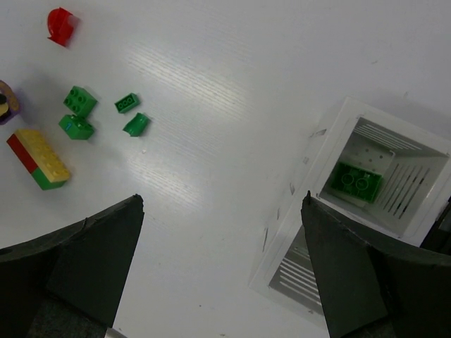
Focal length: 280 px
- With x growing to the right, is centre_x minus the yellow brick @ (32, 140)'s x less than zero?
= no
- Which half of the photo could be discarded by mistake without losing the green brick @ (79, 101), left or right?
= right
